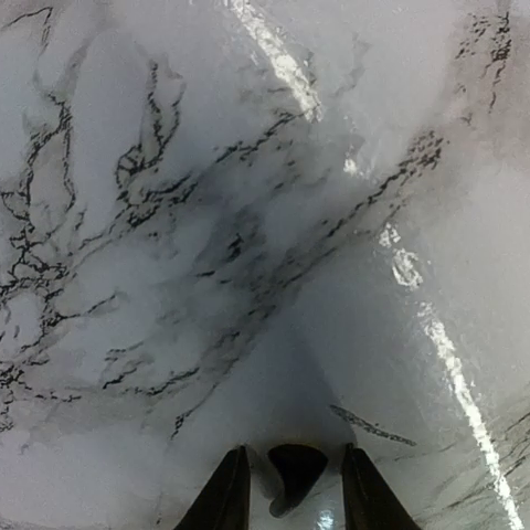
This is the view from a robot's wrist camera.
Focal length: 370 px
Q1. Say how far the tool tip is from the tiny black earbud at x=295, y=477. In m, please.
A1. 0.004 m

